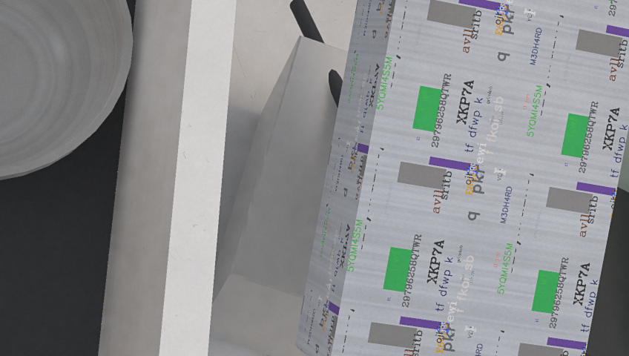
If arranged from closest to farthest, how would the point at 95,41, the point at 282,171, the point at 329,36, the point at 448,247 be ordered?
the point at 448,247 < the point at 282,171 < the point at 95,41 < the point at 329,36

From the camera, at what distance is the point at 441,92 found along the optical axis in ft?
1.64

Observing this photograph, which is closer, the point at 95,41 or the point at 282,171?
the point at 282,171

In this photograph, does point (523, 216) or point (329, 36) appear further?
point (329, 36)

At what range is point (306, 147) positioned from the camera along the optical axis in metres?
0.62

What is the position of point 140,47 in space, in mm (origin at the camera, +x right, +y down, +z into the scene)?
(-70, -52, 654)

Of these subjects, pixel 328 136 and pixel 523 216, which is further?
pixel 328 136

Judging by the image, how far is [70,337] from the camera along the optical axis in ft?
2.16

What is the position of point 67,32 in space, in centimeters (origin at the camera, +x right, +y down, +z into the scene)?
(-10.5, -6.2, 69.2)

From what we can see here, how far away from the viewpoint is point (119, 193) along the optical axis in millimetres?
663

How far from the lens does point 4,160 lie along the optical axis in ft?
2.17

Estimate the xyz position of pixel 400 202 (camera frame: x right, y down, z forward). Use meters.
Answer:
(0.026, 0.008, 0.501)

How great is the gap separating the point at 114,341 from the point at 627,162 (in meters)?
0.27

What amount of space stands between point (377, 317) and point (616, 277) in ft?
0.73

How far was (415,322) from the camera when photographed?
506 millimetres

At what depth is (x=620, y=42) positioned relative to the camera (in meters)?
0.52

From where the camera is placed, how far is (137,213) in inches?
22.19

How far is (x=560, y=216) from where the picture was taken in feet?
1.69

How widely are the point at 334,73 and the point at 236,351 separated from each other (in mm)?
124

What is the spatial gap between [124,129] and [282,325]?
0.379 ft

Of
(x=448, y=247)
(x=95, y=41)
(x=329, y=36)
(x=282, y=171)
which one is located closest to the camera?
(x=448, y=247)

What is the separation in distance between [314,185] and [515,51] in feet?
0.44

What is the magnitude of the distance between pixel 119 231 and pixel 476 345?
0.18 meters
